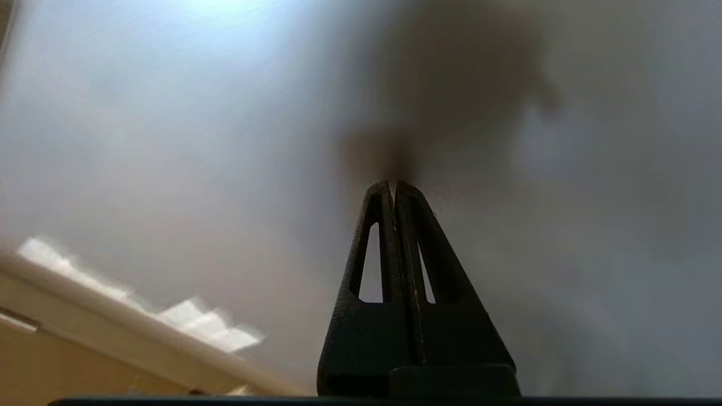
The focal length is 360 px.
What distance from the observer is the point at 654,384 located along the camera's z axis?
1.456ft

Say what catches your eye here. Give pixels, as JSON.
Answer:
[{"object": "door panel", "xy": [170, 140]}]
